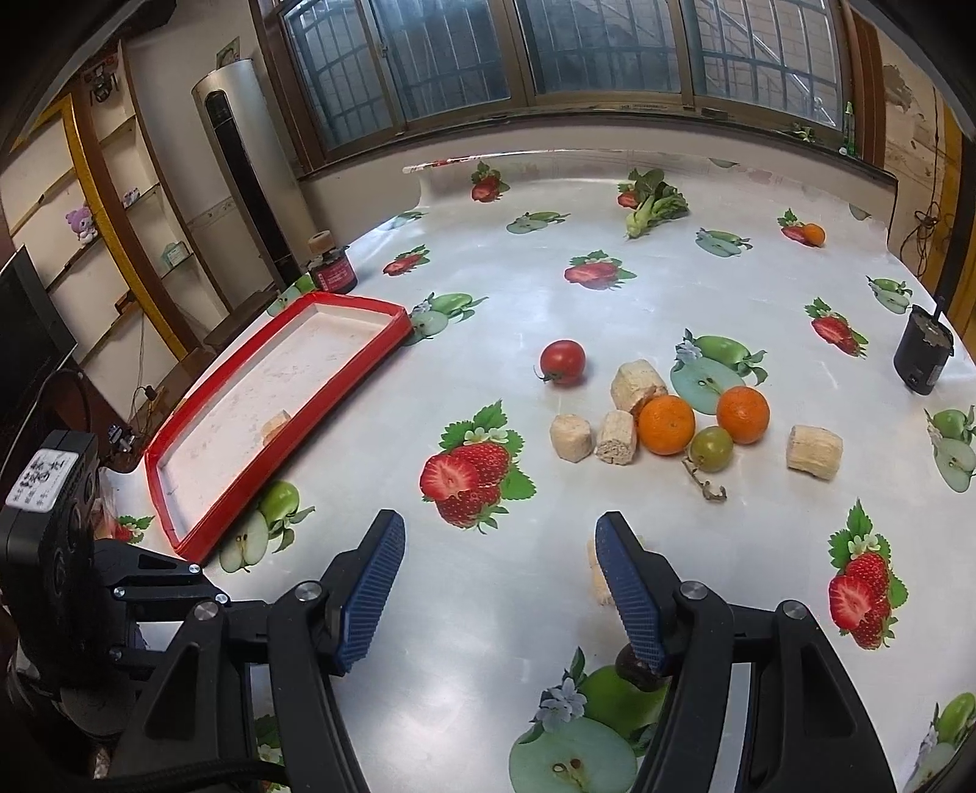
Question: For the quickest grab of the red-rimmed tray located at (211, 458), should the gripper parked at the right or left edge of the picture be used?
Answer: left

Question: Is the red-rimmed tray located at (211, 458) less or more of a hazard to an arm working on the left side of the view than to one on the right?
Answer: more

